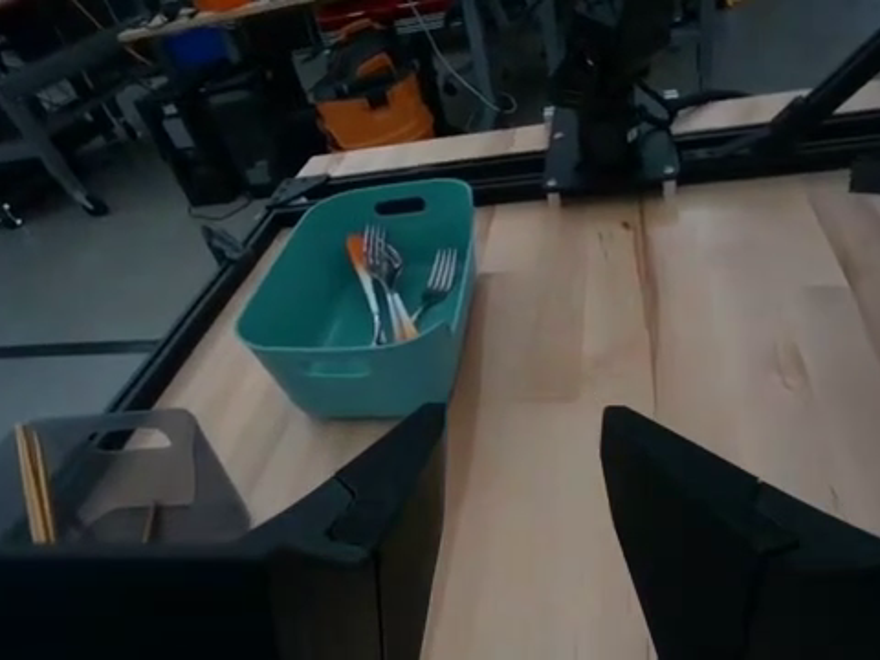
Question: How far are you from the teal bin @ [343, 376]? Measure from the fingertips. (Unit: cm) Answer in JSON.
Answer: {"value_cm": 27.7}

